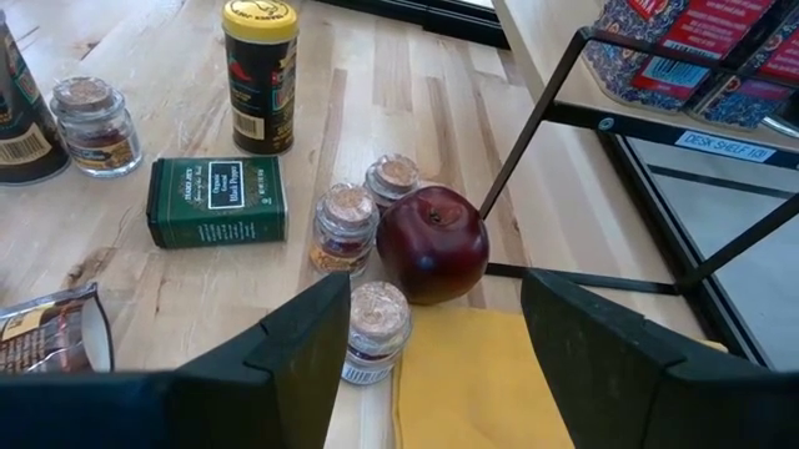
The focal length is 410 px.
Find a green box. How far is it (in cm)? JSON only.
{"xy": [217, 197], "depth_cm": 25.5}
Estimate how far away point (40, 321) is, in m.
0.196
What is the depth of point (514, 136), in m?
0.436
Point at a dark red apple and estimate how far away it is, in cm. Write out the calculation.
Position in the image: (431, 230)
Opposite edges: (408, 194), (459, 296)
Size in pixels = √((459 − 408)² + (296 − 194)²) = 114 px
Actual size ≈ 6.8 cm
Depth = focal length × actual size ÷ size in pixels = 410 × 6.8 ÷ 114 = 24.5 cm
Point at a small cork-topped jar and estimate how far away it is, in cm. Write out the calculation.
Position in the image: (345, 223)
Opposite edges: (315, 225), (374, 233)
Size in pixels = √((374 − 315)² + (233 − 225)²) = 60 px
Actual size ≈ 3.6 cm
Depth = focal length × actual size ÷ size in pixels = 410 × 3.6 ÷ 60 = 24.6 cm
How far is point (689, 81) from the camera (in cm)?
20.2
